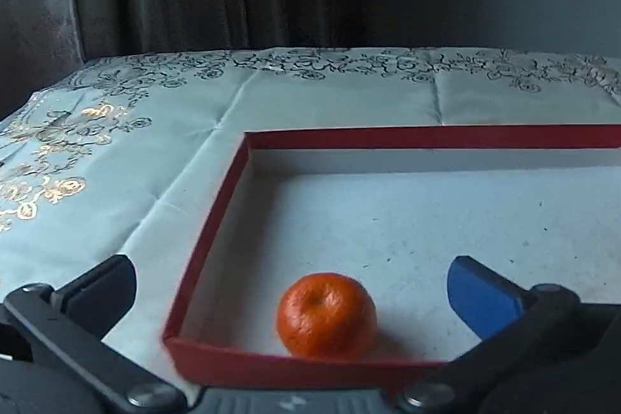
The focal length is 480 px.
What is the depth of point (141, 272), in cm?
26.9
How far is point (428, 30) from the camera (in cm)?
124.3
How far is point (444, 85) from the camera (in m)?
0.48
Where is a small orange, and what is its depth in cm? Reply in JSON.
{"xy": [324, 313], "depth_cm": 19.4}
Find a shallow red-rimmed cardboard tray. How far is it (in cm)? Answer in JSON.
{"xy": [603, 184], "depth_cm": 29.8}
